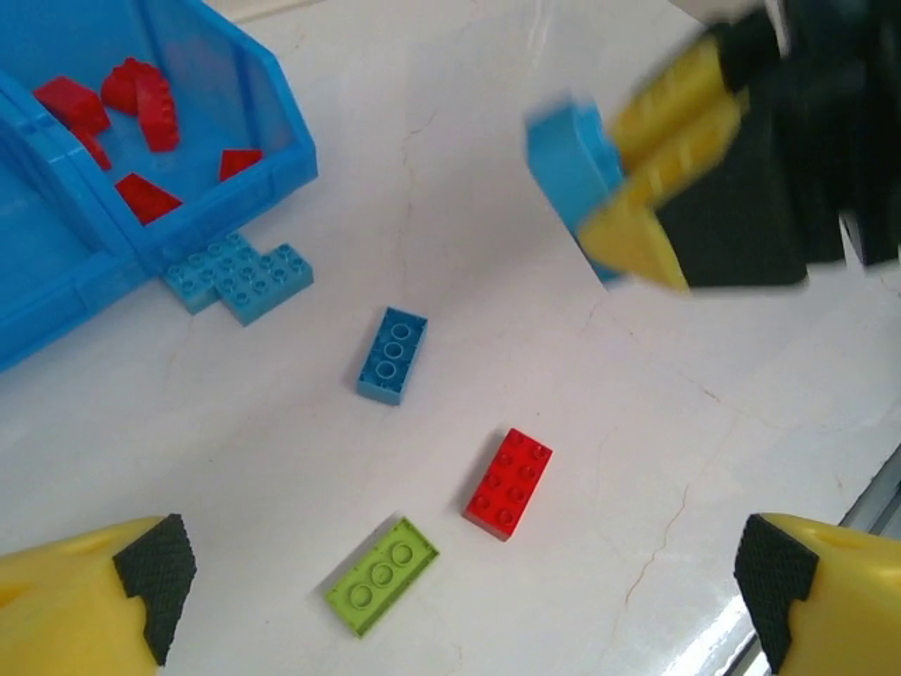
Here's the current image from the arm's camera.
(1) Can you tell me which way the gripper should slide sideways to line up with the blue brick at pixel <386, 372>?
Solution: left
(2) Relative to the gripper, is the green brick at pixel <363, 595> on the right? Yes or no?
Solution: no
(3) If the gripper has to get away from the green brick at pixel <363, 595>, which way should it move vertically in the image, down or up?
Solution: up
